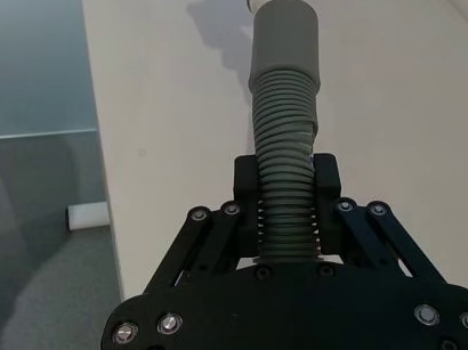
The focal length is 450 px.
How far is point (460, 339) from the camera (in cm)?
10.1
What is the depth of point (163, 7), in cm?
43.5
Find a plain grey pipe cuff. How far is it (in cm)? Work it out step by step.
Location: (284, 25)
Edge pixels: (254, 42), (318, 44)
Size in the image = √((318 - 254)² + (44 - 42)²) = 64 px
True size ≈ 2.8 cm
Depth = focal length × true size / size in the image = 450 × 2.8 / 64 = 19.7 cm
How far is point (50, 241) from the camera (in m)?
1.173
